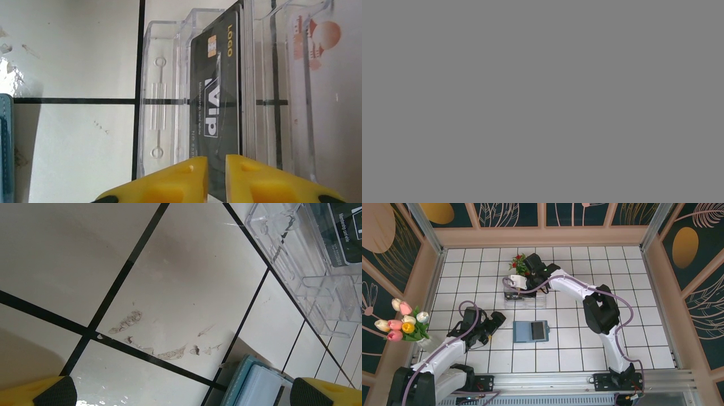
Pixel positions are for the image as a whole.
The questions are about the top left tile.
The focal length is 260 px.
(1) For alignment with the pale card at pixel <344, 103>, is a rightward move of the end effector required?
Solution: yes
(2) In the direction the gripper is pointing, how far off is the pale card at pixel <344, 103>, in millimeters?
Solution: Counting only the direction the gripper points, the pale card at pixel <344, 103> is ahead of the jaw tips by 19 mm.
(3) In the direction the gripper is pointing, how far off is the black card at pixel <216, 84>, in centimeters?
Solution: Only counting the approach direction, the black card at pixel <216, 84> is forward of the fingertip plane by 4.3 cm.
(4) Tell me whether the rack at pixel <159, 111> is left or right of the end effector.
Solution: Relative to the end effector, the rack at pixel <159, 111> falls on the left.
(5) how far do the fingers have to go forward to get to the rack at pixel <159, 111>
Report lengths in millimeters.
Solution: Moving straight along its axis, the tool tip reaches the level of the rack at pixel <159, 111> after 79 mm.
